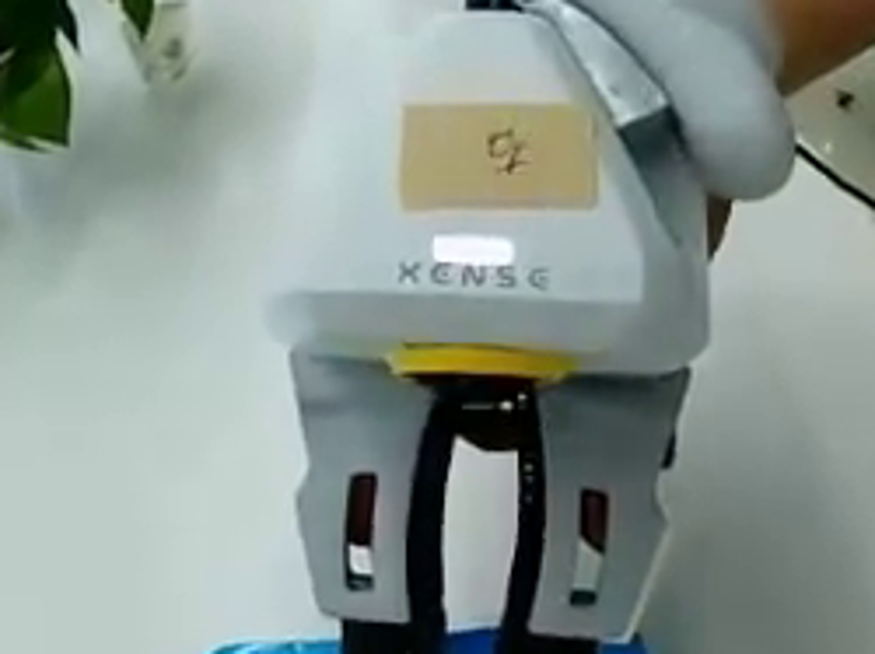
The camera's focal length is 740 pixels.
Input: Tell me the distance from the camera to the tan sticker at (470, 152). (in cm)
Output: 9.0
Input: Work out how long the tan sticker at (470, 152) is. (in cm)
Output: 2.4
